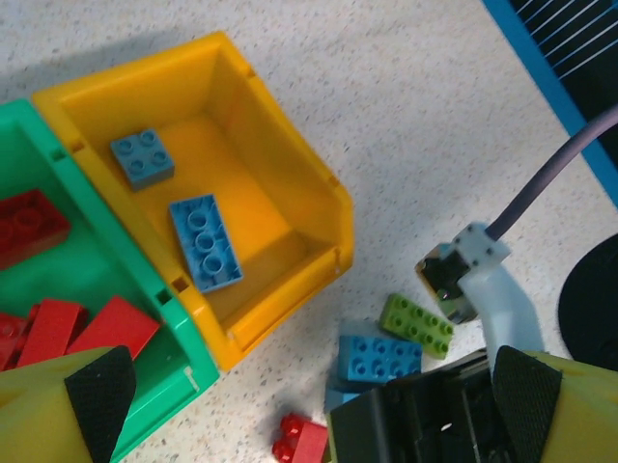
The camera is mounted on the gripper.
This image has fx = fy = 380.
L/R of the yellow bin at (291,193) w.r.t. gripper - Left.
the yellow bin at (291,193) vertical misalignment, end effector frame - Down 2.8cm.
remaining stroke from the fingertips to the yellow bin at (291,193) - 18.9cm.
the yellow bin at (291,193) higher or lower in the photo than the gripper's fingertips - Higher.
